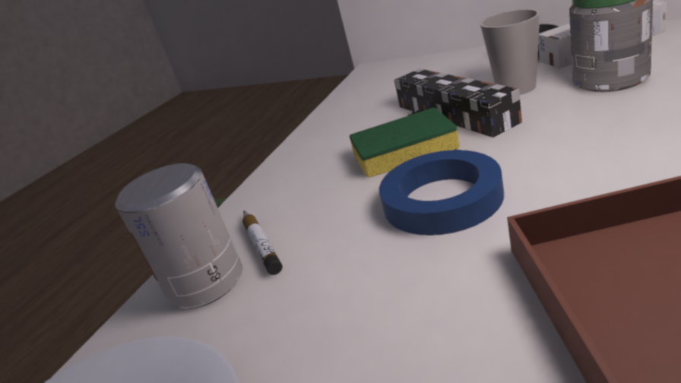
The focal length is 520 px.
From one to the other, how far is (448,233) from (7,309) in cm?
233.9

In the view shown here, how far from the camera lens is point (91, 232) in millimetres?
2640

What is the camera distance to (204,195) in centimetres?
43.2

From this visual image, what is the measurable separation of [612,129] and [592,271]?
0.231 meters

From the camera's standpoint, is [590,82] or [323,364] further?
[590,82]

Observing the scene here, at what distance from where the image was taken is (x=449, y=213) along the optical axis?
444mm

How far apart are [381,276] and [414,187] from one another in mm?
134

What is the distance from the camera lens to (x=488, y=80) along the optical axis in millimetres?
745

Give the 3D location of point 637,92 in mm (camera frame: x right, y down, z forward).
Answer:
(339, -113, 593)

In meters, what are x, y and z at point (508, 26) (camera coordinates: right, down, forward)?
(0.201, -0.197, 0.621)

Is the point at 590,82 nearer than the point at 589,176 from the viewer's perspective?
No

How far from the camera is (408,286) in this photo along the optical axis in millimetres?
409

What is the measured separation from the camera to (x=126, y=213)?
0.410 meters

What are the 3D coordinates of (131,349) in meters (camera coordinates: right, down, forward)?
(-0.162, 0.122, 0.403)

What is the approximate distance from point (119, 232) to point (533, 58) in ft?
7.712

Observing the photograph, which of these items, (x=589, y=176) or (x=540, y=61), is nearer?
(x=589, y=176)

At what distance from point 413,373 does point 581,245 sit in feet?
0.546

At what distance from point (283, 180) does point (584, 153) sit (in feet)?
1.094

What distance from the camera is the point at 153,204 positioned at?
1.324 feet

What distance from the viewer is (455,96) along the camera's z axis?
2.014 ft

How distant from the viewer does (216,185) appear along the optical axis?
2737mm

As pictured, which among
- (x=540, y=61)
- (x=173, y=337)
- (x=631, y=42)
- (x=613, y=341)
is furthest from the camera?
(x=540, y=61)

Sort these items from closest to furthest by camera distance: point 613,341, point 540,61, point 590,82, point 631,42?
point 613,341 → point 631,42 → point 590,82 → point 540,61
